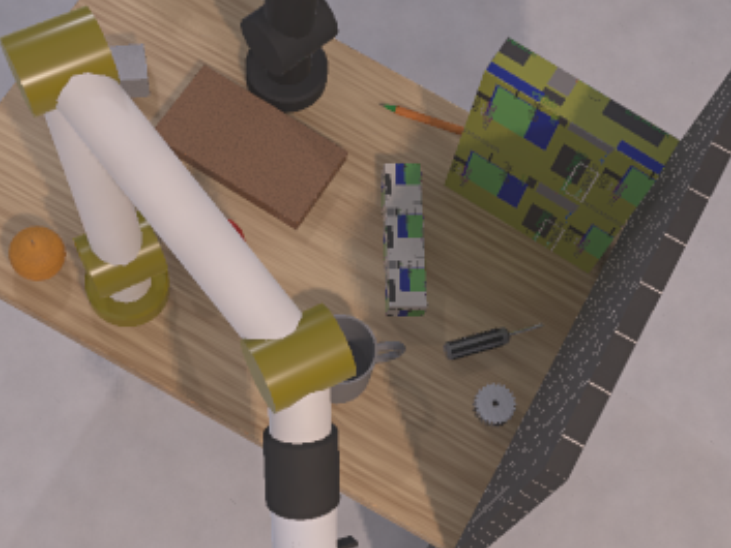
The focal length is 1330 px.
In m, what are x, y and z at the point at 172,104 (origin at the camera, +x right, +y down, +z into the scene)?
(-0.234, -0.207, 1.637)

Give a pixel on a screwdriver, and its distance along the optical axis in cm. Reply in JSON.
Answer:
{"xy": [481, 342], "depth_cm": 156.8}

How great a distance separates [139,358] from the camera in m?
1.550

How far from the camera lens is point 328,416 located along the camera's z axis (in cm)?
119.3

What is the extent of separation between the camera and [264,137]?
163.2 centimetres

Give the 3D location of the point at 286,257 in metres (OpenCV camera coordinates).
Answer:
(-0.094, -0.020, 1.608)

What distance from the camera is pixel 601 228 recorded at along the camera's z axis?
4.982 ft

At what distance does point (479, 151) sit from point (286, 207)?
0.244 m

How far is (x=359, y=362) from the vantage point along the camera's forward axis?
1566 millimetres

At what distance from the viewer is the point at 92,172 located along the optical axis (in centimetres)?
127.6

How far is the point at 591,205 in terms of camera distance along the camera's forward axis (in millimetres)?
1488

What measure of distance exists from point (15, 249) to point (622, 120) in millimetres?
691

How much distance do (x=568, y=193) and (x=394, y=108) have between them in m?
0.290

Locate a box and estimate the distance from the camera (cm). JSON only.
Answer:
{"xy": [556, 156], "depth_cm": 144.1}

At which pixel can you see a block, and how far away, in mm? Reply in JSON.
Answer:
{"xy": [131, 69], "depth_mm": 1621}

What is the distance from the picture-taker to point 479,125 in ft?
4.857
